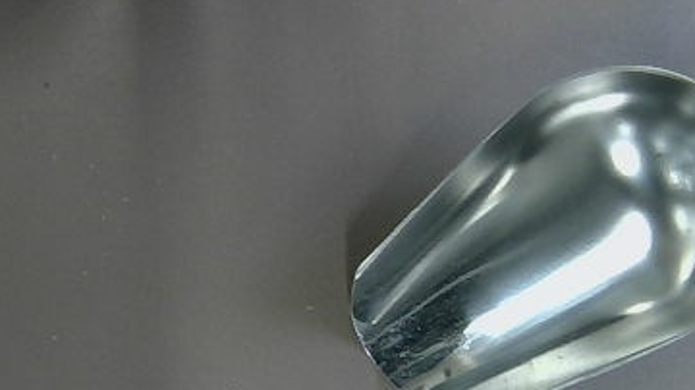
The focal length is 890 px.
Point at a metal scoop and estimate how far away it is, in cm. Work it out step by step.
Pixel: (562, 246)
Endpoints: (586, 74), (691, 331)
Size in the image = sqrt((691 - 586)^2 + (331 - 74)^2) = 278 px
Real size ≈ 9.8 cm
Depth = focal length * real size / size in the image = 890 * 9.8 / 278 = 31.4 cm
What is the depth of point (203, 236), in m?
0.344
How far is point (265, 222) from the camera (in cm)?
34.4
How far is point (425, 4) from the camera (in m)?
0.341
